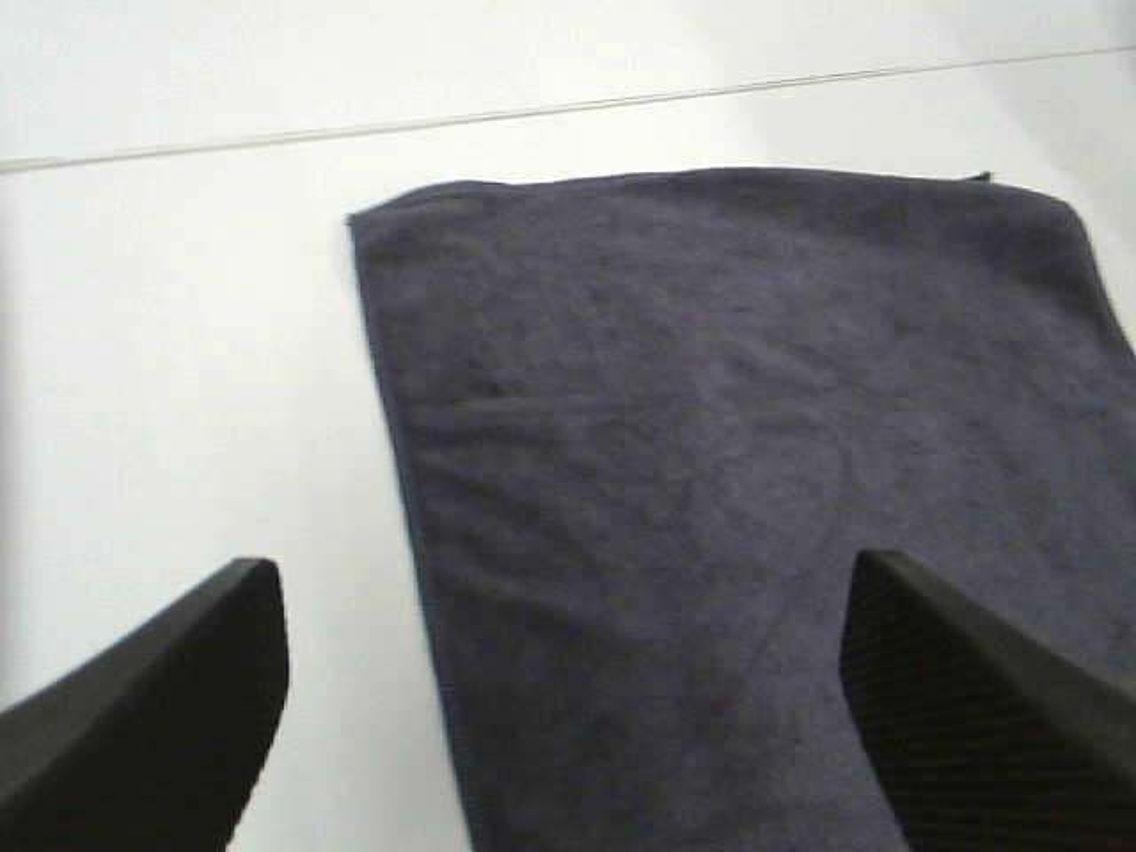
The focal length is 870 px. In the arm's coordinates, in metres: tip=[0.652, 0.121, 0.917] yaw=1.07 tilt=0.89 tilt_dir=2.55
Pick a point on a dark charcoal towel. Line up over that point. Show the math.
Dark charcoal towel: at (671, 391)
Where the gripper would land: (486, 774)
Error right in the picture ≈ 0.071 m
Error up in the picture ≈ 0.149 m
Picture right, in the arm's axes = (cos(yaw), sin(yaw)) = (cos(1.07), sin(1.07)) = (0.480, 0.877)
Picture up, in the arm's axes = (-sin(yaw), cos(yaw)) = (-0.877, 0.480)
Move = error right × picture right + error up × picture up = 0.071 × (0.480, 0.877) + 0.149 × (-0.877, 0.480) = (-0.097, 0.134) m
Goal = tip + move = (0.652, 0.121) + (-0.097, 0.134) = (0.555, 0.255) m
Length of the move = √((-0.097)² + 0.134²) = 0.165 m
Already lined up (within 0.02 m)? 0.165 ≥ 0.02, so no
